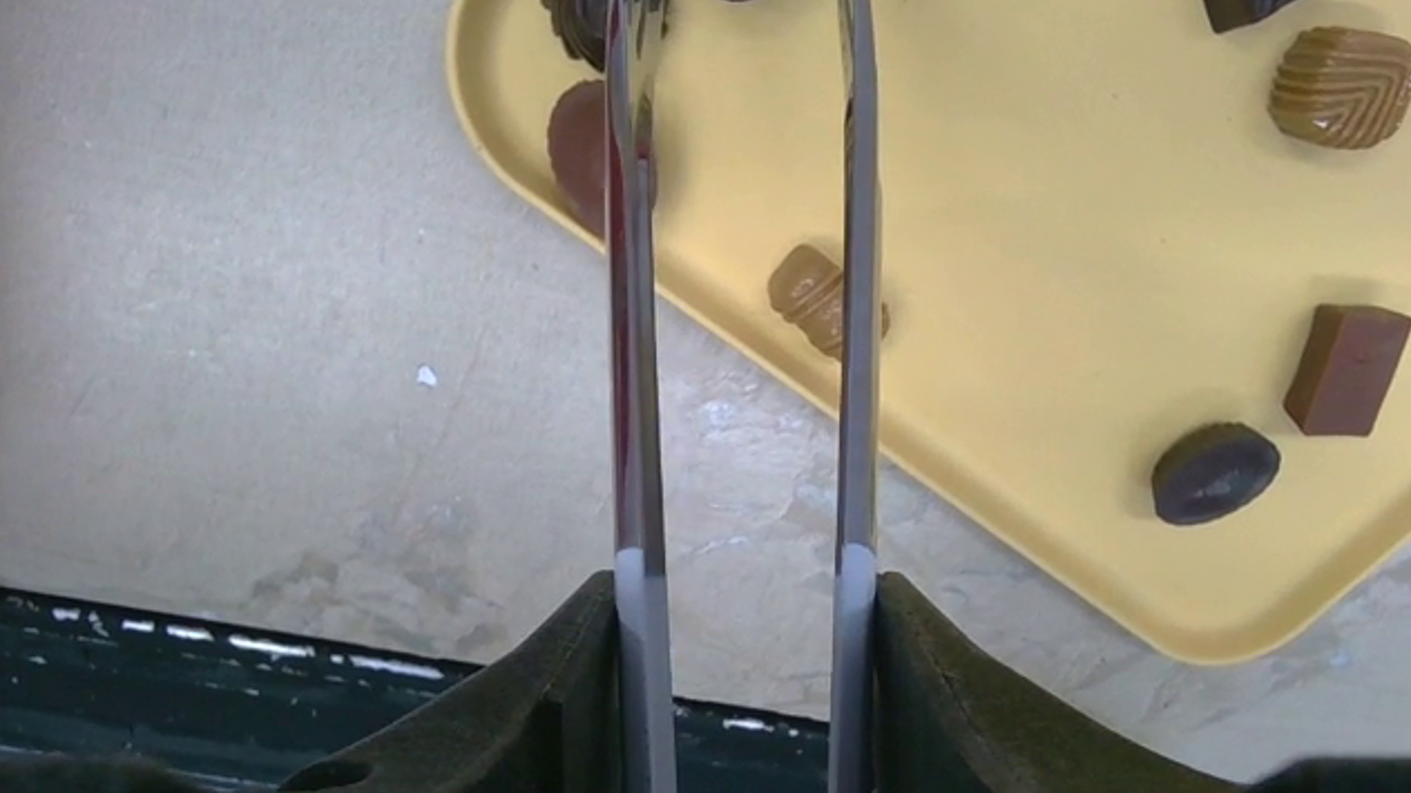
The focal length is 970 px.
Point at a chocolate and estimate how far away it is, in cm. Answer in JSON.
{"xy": [1356, 340], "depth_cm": 26.3}
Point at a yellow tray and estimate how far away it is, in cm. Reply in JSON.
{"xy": [1126, 235], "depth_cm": 26.1}
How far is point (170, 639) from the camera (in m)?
0.300
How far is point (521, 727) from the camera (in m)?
0.086
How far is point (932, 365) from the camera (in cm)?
27.5
